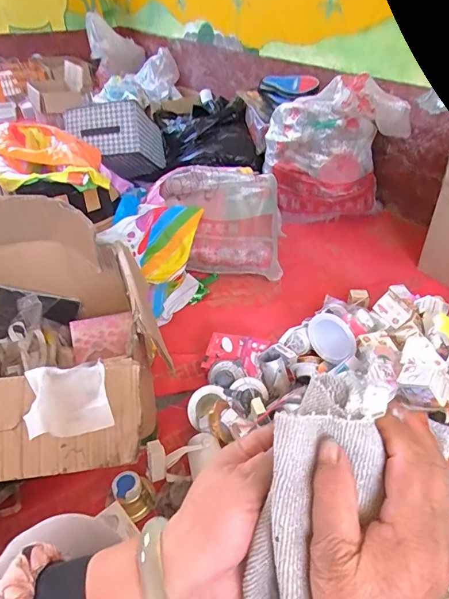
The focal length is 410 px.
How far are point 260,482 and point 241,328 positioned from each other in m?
1.06

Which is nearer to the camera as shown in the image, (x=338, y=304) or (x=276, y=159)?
(x=338, y=304)

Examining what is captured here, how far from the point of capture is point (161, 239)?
4.458 feet

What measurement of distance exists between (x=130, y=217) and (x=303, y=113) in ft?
2.38

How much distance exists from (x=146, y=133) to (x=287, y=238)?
27.11 inches

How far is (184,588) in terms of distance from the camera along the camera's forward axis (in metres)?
0.24

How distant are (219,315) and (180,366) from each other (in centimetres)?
26.7

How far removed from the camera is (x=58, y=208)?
2.672 ft

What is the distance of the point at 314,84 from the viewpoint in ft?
6.06

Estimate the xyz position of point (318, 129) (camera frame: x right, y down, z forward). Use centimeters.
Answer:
(33.7, -60.9, 147.0)

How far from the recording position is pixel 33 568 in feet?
0.84

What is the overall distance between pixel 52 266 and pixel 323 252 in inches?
41.26

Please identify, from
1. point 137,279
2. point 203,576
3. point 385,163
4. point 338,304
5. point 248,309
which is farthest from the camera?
point 385,163

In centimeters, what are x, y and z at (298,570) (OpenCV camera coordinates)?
(4.0, 14.6, 22.3)

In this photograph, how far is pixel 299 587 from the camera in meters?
0.22

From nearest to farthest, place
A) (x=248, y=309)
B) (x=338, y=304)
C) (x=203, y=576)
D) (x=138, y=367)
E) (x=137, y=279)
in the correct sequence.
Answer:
1. (x=203, y=576)
2. (x=138, y=367)
3. (x=137, y=279)
4. (x=338, y=304)
5. (x=248, y=309)

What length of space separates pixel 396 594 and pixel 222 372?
0.85 metres

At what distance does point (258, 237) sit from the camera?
1.37 meters

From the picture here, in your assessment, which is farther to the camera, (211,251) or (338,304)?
(211,251)

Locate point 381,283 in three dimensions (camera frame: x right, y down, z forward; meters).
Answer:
(0.564, -0.058, 1.479)

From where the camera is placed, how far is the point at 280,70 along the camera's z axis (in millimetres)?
2210

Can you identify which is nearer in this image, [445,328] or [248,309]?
[445,328]

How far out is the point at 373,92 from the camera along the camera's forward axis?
142.3cm
